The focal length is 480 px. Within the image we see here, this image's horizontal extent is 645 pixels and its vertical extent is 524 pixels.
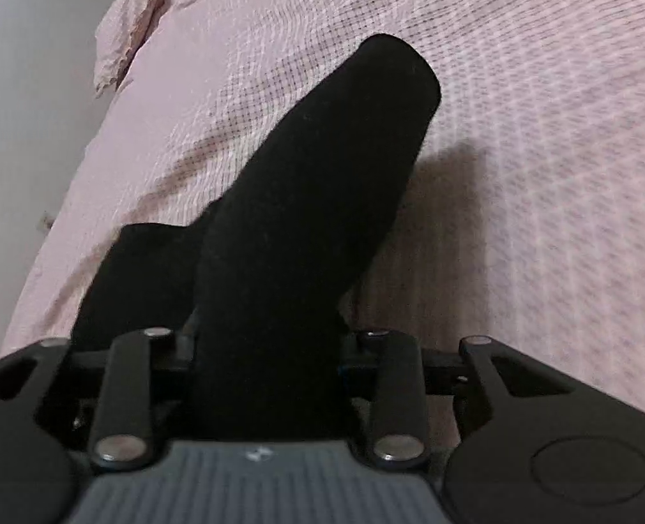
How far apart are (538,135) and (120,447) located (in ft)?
0.724

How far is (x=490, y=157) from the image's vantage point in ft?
0.743

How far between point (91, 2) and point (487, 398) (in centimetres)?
263.8

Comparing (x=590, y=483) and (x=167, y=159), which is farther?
(x=167, y=159)

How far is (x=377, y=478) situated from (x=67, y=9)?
254.0 centimetres

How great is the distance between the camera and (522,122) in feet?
0.720

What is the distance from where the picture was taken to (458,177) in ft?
0.772

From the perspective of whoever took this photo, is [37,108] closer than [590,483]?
No

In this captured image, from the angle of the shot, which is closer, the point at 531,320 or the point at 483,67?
the point at 531,320

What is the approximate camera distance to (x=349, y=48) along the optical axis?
356 mm

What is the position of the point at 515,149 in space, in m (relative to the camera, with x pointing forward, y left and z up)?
(0.217, -0.097, 0.053)

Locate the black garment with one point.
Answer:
(304, 199)

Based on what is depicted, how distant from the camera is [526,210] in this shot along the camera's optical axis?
0.201 meters

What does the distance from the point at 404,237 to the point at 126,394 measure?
7.51 inches

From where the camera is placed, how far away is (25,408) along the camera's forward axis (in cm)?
6.0

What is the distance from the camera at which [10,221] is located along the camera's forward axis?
152.2 cm

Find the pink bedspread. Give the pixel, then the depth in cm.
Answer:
(573,59), 20.9 cm

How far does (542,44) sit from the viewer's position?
22.6 cm

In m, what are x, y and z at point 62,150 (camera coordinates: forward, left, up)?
(1.756, 1.100, 0.454)
